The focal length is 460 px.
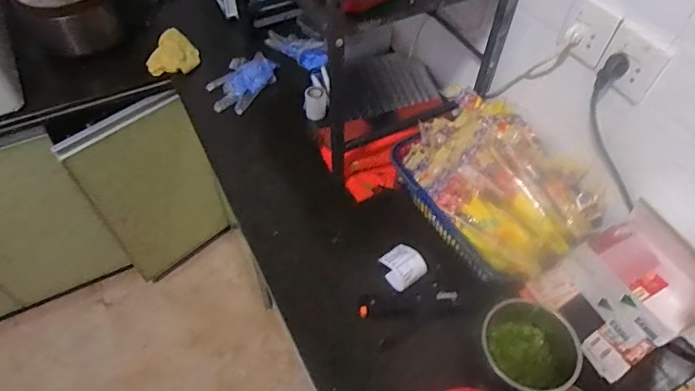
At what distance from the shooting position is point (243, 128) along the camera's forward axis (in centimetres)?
106.2

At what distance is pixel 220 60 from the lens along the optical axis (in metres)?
1.222

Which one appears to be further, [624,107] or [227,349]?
[227,349]

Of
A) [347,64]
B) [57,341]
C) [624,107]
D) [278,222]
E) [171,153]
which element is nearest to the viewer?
[624,107]

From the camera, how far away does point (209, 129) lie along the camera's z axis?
1.068m

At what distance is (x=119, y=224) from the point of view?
1475 millimetres

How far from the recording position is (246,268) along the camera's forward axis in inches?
65.34

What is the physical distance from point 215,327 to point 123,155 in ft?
2.188

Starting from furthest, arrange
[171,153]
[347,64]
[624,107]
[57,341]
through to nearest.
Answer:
[57,341]
[171,153]
[347,64]
[624,107]

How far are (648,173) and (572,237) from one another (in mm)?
149

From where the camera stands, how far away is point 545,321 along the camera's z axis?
0.770 metres

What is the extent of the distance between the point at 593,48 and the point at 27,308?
5.940 feet

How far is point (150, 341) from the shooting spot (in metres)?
1.561

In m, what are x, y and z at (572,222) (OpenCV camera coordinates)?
(0.386, 0.046, 0.789)

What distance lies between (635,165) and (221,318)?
1.332 meters

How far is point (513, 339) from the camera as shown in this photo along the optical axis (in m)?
0.747

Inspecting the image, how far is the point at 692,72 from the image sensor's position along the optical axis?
608mm

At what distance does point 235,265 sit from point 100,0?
0.928 metres

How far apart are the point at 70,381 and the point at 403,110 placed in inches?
53.93

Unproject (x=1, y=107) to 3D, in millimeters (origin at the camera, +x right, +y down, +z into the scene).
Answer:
(-820, -209, 1091)

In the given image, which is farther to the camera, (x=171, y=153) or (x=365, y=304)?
(x=171, y=153)

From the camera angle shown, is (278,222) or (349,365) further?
(278,222)

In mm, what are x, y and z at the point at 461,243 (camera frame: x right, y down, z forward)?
(202, 85, 813)
